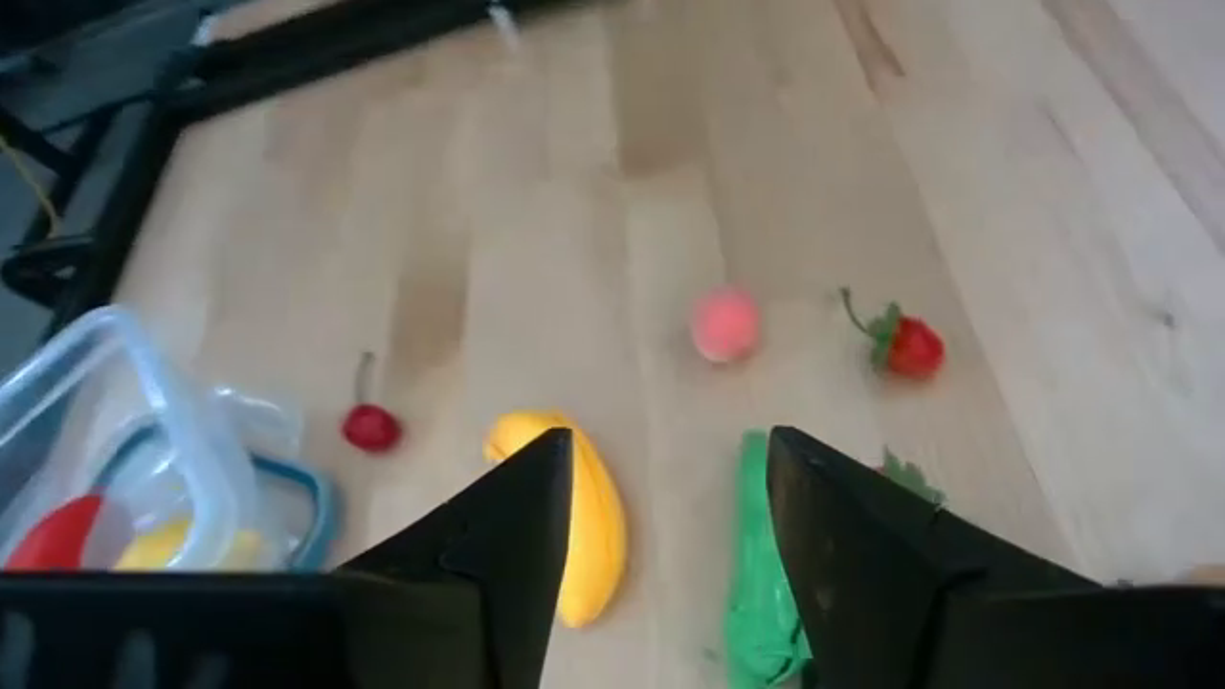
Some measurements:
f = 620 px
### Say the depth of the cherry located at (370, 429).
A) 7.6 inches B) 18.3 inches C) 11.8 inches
C

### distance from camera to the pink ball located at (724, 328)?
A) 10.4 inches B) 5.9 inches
A

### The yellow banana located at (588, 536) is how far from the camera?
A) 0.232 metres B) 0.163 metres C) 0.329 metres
A

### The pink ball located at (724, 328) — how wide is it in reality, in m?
0.029 metres

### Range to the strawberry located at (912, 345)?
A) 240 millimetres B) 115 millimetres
A

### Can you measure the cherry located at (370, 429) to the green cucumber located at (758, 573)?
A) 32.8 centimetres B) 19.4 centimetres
B

